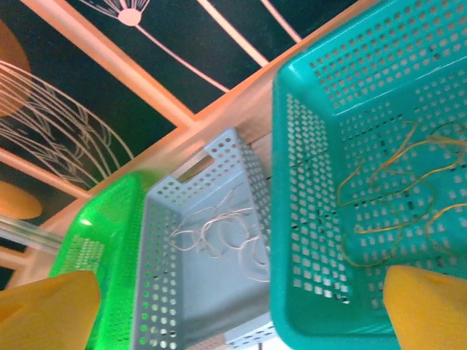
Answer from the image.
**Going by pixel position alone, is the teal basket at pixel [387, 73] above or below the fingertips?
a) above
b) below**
a

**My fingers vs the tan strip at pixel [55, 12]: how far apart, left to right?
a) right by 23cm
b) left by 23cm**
b

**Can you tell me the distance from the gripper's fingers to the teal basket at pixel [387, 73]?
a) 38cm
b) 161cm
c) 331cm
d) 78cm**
a

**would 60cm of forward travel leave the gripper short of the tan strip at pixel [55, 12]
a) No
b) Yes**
a

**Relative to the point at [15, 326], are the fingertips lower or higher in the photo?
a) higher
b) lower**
a

